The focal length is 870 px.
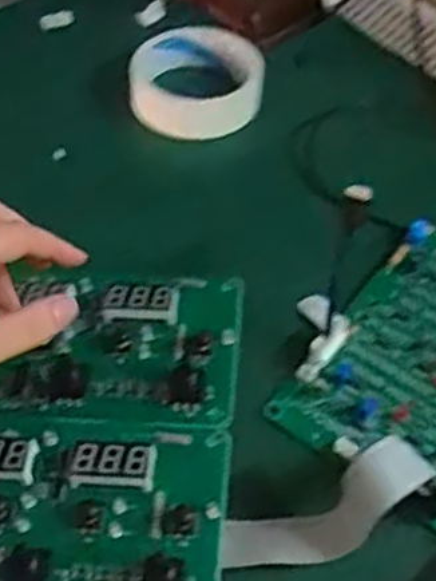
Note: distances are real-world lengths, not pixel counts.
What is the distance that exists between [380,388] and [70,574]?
0.653 ft

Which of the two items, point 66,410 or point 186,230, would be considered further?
point 186,230

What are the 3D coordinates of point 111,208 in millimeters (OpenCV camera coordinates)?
(-73, -56, 592)

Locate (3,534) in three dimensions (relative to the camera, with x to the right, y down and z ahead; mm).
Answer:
(-100, 113, 400)

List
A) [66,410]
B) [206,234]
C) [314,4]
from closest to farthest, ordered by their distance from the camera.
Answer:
[66,410] < [206,234] < [314,4]

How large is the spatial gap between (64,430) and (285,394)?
12.4cm

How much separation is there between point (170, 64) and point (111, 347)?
0.260 m

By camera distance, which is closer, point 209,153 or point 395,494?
point 395,494

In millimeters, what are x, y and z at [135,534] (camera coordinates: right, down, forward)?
(-38, 112, 400)

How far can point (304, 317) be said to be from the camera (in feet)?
1.696

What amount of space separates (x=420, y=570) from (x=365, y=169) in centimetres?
27.1

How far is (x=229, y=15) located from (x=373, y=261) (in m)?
0.252

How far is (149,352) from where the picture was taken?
18.31 inches

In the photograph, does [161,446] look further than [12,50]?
No

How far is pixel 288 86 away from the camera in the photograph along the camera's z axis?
0.642m

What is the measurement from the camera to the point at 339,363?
0.492 m

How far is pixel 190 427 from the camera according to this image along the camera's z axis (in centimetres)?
43.6

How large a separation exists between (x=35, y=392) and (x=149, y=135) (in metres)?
0.240

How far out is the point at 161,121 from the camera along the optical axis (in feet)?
2.033

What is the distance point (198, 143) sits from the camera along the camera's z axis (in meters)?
0.617

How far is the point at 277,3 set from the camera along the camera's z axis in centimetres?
67.9

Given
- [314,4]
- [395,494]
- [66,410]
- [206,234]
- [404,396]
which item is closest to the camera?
[395,494]

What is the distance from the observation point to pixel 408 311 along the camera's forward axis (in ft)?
1.713
